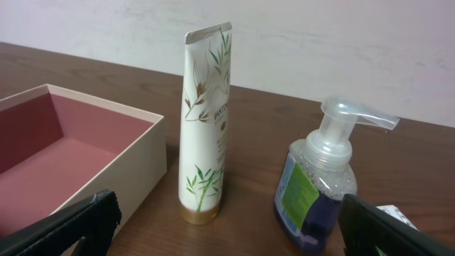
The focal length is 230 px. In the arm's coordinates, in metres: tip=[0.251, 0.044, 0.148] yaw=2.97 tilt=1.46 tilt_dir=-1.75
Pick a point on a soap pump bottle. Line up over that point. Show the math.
Soap pump bottle: pixel (320, 185)
Spot straight below the gripper: below the picture
Offset right in the picture ≈ 0.088 m
Offset up in the picture ≈ 0.083 m
Picture right, in the arm's axes = (cos(yaw), sin(yaw)) = (cos(2.97), sin(2.97)) = (-0.985, 0.171)
Picture up, in the arm's axes = (-sin(yaw), cos(yaw)) = (-0.171, -0.985)
Move = offset right × picture right + offset up × picture up = 0.088 × (-0.985, 0.171) + 0.083 × (-0.171, -0.985) = (-0.101, -0.067) m
Target = tip + move = (0.251, 0.044) + (-0.101, -0.067) = (0.150, -0.023) m
Distance to move = √((-0.101)² + (-0.067)²) = 0.121 m
Lined up before moving (within 0.02 m)? 0.121 ≥ 0.02, so no
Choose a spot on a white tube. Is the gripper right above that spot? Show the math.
White tube: pixel (204, 121)
Spot straight below the gripper: below the picture
Offset right in the picture ≈ -0.016 m
Offset up in the picture ≈ 0.097 m
Picture right, in the arm's axes = (cos(yaw), sin(yaw)) = (cos(2.97), sin(2.97)) = (-0.985, 0.171)
Picture up, in the arm's axes = (-sin(yaw), cos(yaw)) = (-0.171, -0.985)
Move = offset right × picture right + offset up × picture up = -0.016 × (-0.985, 0.171) + 0.097 × (-0.171, -0.985) = (-0.001, -0.098) m
Target = tip + move = (0.251, 0.044) + (-0.001, -0.098) = (0.250, -0.054) m
Distance to move = √((-0.001)² + (-0.098)²) = 0.098 m
Lined up (within 0.02 m)? 0.098 ≥ 0.02, so no
